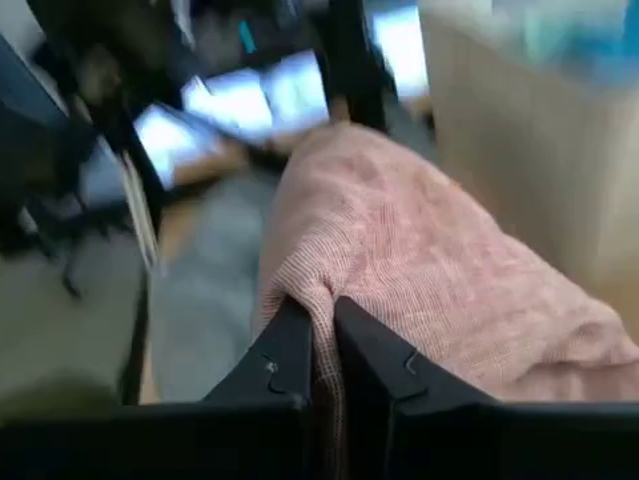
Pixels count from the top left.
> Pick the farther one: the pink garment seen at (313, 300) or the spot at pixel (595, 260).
The spot at pixel (595, 260)
